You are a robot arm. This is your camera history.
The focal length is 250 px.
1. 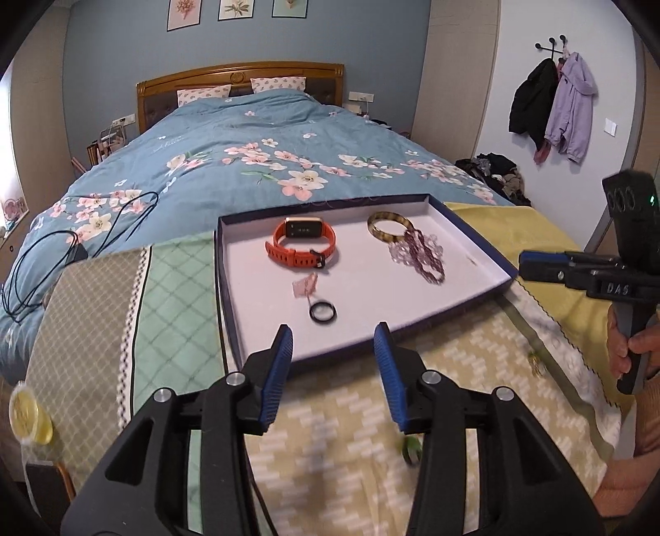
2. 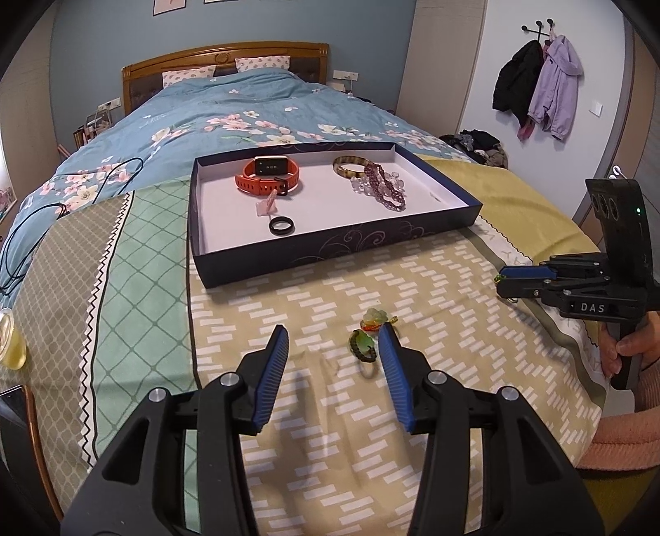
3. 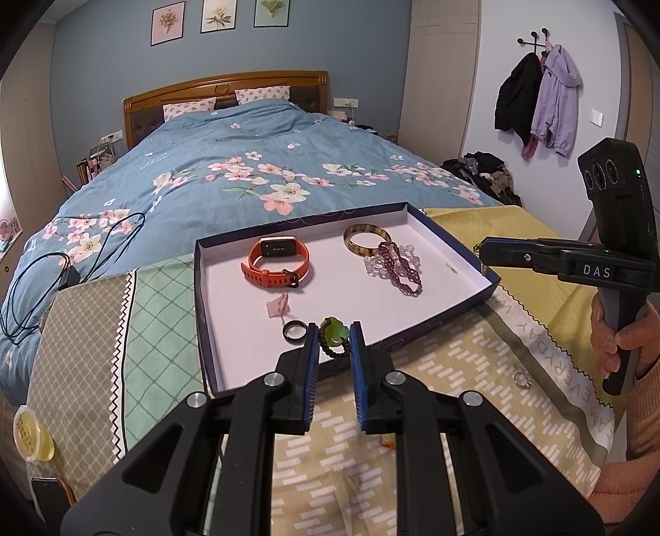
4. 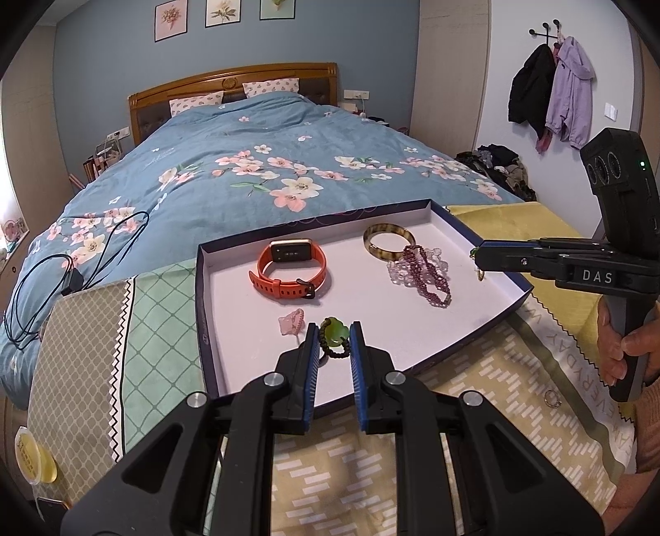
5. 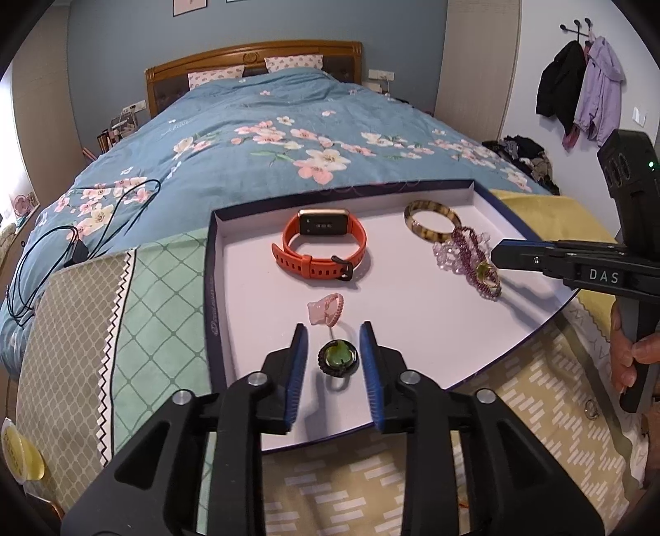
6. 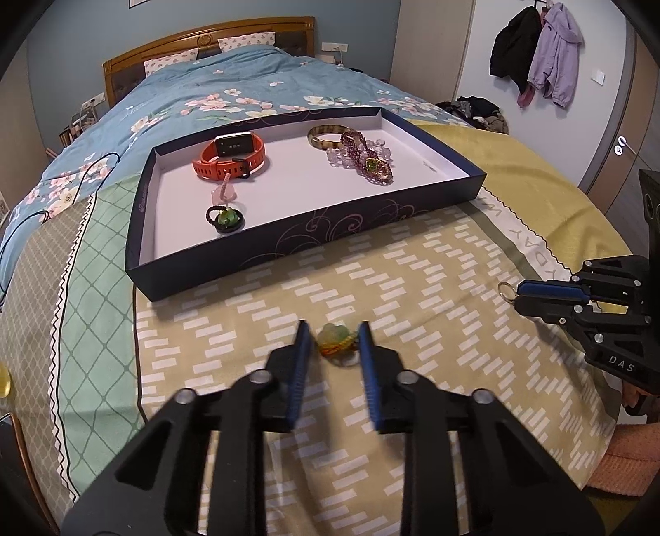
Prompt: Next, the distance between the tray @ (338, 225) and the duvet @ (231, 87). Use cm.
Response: Roughly 91 cm in a straight line.

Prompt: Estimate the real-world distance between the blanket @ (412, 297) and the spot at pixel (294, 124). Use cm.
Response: About 24 cm.

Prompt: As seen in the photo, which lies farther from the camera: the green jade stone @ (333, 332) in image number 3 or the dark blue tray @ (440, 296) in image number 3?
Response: The dark blue tray is further.

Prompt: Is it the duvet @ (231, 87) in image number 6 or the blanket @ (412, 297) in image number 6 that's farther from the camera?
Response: the duvet

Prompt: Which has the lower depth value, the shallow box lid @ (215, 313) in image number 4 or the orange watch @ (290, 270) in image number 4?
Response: Looks like the shallow box lid.

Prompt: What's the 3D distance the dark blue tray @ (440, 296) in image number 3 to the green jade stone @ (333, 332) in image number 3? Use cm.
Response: Best guess: 18 cm.

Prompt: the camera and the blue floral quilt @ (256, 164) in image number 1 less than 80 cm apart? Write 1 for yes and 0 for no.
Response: 1

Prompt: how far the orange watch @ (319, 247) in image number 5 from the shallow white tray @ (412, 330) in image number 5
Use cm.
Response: Around 10 cm.

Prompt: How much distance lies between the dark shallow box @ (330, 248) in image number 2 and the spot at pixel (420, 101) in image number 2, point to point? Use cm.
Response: approx 251 cm

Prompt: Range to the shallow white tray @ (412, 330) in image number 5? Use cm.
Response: Maybe 16 cm.

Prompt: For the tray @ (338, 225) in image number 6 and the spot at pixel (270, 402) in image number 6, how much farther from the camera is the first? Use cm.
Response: Roughly 9 cm.

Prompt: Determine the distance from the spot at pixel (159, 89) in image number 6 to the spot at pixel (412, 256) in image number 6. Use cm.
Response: I'd say 166 cm.

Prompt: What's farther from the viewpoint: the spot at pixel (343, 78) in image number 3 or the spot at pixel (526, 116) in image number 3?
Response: The spot at pixel (343, 78) in image number 3 lies farther out.

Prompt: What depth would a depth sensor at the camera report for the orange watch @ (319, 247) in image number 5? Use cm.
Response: 21 cm or so.

